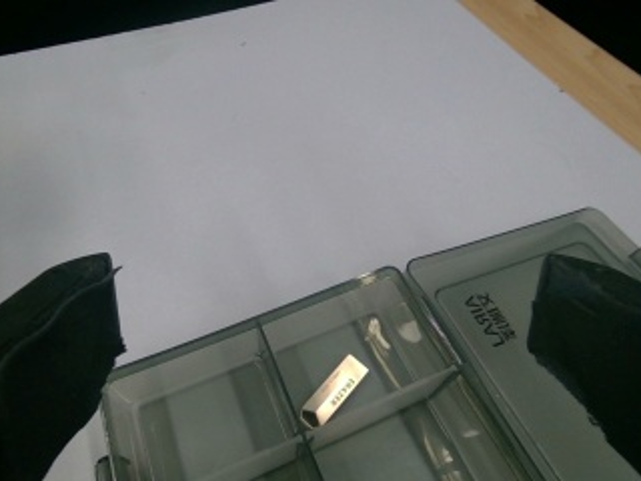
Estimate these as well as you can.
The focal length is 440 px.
Question: In this picture, how far from the camera is the small silver USB stick at pixel (335,389) (inches)? Tell me briefly.
Answer: About 7.8 inches from the camera.

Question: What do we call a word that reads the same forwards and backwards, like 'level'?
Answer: A word that reads the same in both directions is called a palindrome.

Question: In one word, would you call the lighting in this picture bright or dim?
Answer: Dim

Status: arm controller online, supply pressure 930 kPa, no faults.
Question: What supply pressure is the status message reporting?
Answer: 930 kPa

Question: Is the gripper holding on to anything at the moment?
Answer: No, its dark fingers are open with nothing held between them.

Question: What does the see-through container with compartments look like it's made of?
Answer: Tinted clear plastic

